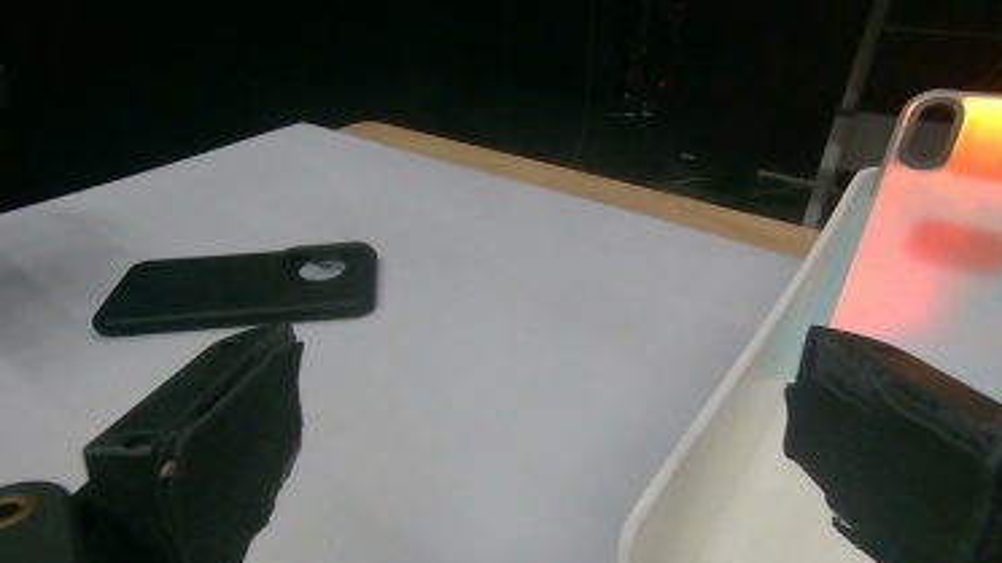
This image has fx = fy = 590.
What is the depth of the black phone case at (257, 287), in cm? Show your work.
Physical size: about 16.3 cm
Edges: (107, 300), (375, 277)
Apparent size = sqrt((375 - 107)^2 + (300 - 277)^2) = 269 px
Depth = focal length * physical size / apparent size = 590 * 16.3 / 269 = 35.8 cm
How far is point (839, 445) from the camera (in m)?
0.086
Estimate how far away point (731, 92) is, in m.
1.712
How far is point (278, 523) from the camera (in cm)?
23.3
